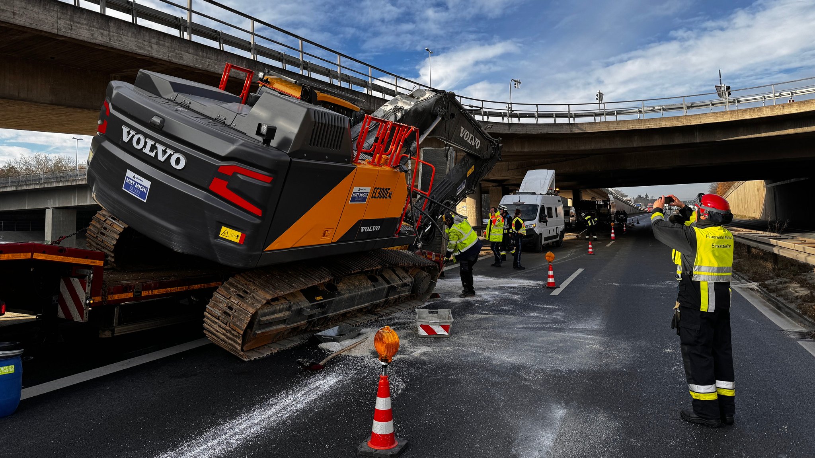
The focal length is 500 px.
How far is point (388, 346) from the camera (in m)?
3.533
